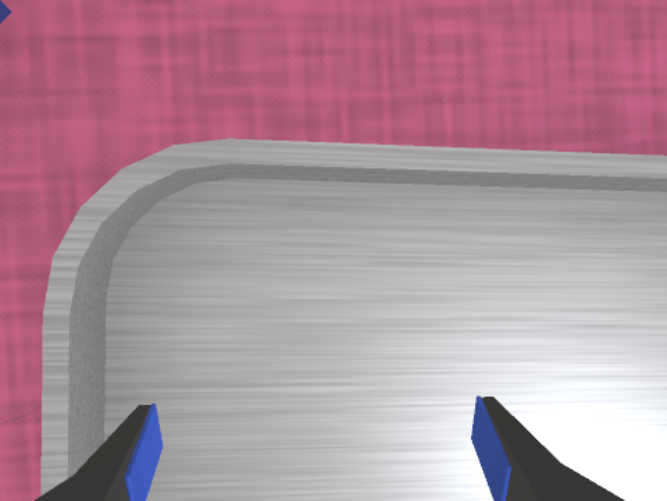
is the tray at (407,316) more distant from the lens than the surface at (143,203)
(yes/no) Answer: Yes
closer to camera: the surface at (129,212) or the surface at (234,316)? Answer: The surface at (129,212) is the nearer one.
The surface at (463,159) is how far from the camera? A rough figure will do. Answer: I'd estimate 18 centimetres.
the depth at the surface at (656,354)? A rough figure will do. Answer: About 23 centimetres.
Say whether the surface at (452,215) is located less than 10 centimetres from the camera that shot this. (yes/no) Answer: No
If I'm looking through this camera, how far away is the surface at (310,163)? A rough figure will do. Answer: 17 centimetres, roughly.
